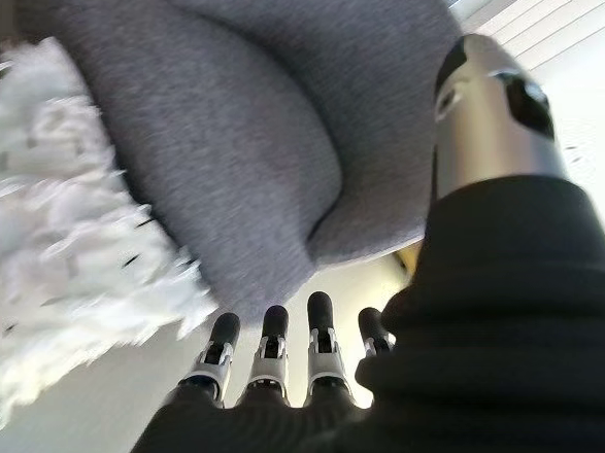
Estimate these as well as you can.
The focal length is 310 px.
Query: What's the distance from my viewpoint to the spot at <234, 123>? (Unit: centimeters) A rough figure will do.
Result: Roughly 55 cm from the viewpoint.
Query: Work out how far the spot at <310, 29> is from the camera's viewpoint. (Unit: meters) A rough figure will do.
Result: Approximately 0.77 m.
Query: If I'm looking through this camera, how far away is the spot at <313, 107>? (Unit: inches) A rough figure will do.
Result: The spot at <313, 107> sits about 34 in away.
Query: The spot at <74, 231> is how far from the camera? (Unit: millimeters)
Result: Maybe 364 mm.
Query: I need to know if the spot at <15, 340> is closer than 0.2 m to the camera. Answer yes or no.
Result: no
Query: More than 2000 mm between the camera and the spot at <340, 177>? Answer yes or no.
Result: no
